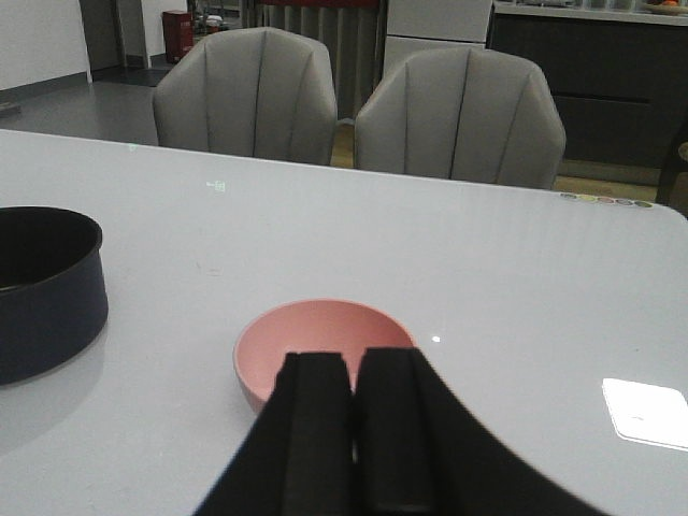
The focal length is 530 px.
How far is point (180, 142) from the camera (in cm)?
139.3
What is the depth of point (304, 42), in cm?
138.8
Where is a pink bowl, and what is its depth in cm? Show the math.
Position in the image: (314, 325)
Edge pixels: (236, 367), (399, 323)
Apparent size = √((399 − 236)² + (367 − 323)²) = 169 px
Real size ≈ 13.3 cm
Distance from the camera = focal length × real size / apparent size = 530 × 13.3 / 169 = 41.7 cm
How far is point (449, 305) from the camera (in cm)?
56.2
